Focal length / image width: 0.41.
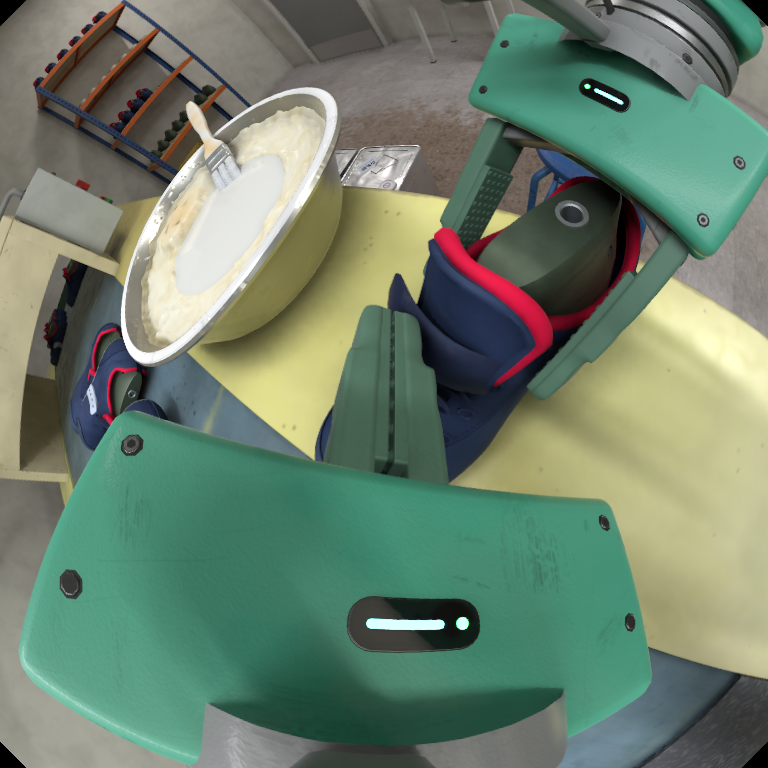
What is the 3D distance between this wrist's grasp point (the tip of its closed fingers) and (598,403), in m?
0.153

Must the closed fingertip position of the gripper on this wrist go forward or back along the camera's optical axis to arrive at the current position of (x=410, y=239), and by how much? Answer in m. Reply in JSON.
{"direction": "forward", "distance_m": 0.113}

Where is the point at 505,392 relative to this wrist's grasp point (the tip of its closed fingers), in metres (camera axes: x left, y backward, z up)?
(-0.057, -0.002, -0.038)

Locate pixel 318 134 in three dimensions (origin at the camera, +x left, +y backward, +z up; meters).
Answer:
(0.063, -0.234, 0.240)

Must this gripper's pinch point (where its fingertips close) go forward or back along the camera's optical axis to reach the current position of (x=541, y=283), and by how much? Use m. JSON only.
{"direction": "back", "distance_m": 0.034}

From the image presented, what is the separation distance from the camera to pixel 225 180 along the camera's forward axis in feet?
0.984

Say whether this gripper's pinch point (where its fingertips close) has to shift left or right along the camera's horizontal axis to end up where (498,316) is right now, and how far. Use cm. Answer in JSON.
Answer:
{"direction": "right", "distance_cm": 3.7}

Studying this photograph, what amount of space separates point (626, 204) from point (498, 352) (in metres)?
0.108

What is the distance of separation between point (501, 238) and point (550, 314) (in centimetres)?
4.3

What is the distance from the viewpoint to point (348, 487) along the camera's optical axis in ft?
0.154

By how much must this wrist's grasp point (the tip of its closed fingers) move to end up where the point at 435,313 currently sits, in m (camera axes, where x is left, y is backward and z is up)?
(-0.019, 0.021, -0.006)

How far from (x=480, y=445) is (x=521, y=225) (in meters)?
0.120

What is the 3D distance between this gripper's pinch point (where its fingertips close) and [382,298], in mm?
120

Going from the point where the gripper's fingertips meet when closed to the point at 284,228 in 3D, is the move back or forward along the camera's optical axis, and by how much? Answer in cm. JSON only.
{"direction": "forward", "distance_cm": 3.7}

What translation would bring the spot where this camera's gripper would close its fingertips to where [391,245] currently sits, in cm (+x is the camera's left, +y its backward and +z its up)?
(-0.6, -11.9, 8.9)

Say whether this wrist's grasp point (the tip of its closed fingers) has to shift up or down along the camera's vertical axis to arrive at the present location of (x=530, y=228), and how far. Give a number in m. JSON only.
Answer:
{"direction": "up", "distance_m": 0.031}

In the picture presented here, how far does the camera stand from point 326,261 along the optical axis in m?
0.289

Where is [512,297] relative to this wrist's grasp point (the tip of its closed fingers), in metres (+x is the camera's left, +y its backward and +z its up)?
(-0.039, 0.051, -0.007)

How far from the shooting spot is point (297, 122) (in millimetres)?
253

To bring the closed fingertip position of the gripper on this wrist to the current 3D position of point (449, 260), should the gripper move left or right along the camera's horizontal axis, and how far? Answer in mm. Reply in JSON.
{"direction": "right", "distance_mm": 21}
